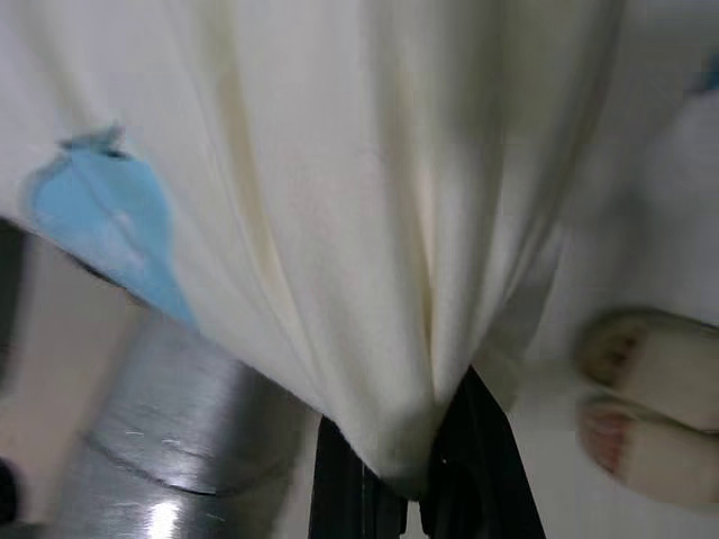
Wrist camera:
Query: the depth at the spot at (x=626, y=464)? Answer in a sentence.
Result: From where the picture was taken, the spot at (x=626, y=464) is about 528 mm away.
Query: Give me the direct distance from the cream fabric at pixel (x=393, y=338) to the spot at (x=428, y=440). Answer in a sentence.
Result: The estimated distance from the spot at (x=428, y=440) to the cream fabric at pixel (x=393, y=338) is 17 mm.
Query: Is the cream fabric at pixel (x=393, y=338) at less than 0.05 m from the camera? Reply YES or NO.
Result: NO
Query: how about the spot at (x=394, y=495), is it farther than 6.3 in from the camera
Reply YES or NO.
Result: NO
